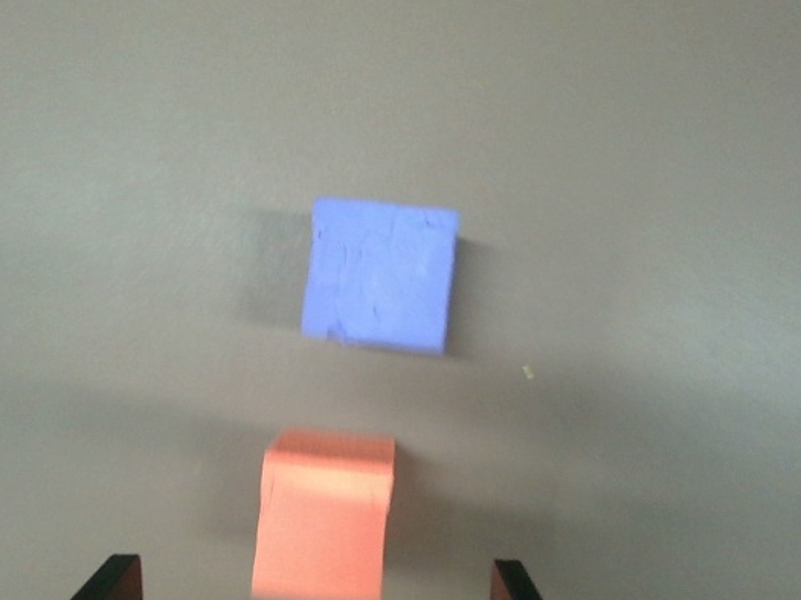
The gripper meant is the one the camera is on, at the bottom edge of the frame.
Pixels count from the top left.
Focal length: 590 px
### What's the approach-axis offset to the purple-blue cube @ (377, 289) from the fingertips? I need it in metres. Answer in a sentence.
In the pointing direction, the distance still to close between the jaws and the purple-blue cube @ (377, 289) is 0.094 metres.

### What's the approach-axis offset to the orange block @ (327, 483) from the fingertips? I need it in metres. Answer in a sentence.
In the pointing direction, the distance still to close between the jaws and the orange block @ (327, 483) is 0.093 metres.

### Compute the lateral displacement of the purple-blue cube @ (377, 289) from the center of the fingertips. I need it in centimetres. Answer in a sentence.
I need to move sideways to line up with the purple-blue cube @ (377, 289), and the move is 2.0 centimetres to the right.

